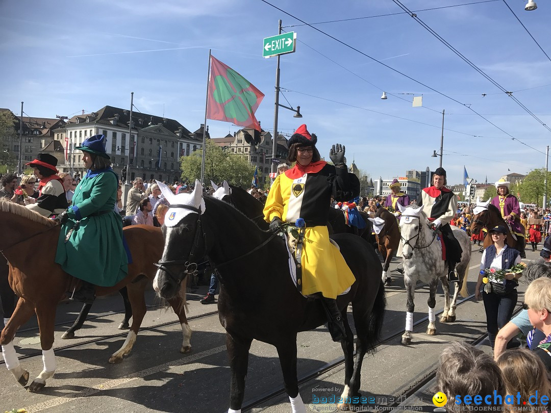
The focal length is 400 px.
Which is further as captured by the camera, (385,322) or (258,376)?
(385,322)

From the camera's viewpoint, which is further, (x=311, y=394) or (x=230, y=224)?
(x=311, y=394)

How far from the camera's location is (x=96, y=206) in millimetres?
5094

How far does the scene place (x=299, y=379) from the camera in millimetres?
4926

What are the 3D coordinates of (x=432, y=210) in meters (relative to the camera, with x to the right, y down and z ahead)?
(3.19, 0.08, 8.14)

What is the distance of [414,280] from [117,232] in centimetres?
512

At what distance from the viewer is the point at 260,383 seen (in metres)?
4.87

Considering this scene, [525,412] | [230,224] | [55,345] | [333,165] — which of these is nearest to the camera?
[525,412]

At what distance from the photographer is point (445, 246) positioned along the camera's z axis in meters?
7.77

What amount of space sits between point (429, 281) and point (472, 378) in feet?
18.8

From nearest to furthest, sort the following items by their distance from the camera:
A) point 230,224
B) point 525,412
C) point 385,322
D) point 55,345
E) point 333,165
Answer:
point 525,412
point 230,224
point 333,165
point 55,345
point 385,322

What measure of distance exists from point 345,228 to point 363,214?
160 cm

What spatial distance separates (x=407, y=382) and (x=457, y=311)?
14.5 ft

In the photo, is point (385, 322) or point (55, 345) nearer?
point (55, 345)

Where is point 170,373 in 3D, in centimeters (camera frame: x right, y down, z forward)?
(-133, 212, 507)

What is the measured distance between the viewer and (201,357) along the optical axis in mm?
5656

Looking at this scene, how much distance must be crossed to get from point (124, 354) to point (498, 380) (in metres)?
4.88

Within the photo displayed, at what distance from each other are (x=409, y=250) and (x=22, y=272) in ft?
19.4

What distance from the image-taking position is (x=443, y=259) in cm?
765

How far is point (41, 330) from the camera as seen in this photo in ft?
15.4

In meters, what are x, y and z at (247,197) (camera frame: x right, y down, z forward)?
(-0.53, -0.17, 7.56)

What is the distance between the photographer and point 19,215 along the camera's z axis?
4887mm

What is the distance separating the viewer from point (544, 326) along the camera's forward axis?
9.87 feet
